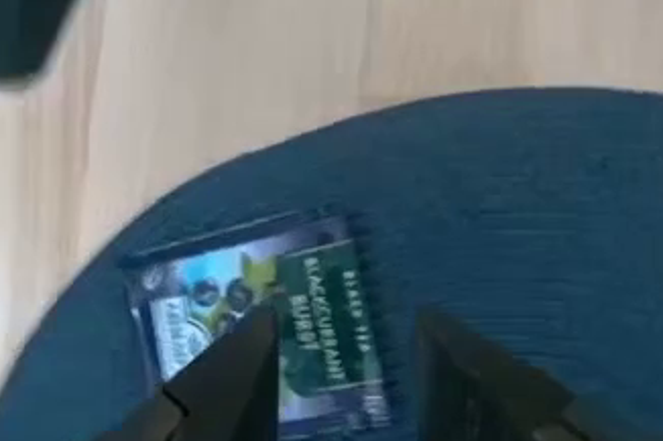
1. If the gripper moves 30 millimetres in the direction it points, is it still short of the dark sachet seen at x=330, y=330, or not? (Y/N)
Y
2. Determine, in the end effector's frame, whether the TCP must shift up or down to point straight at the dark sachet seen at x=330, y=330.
down
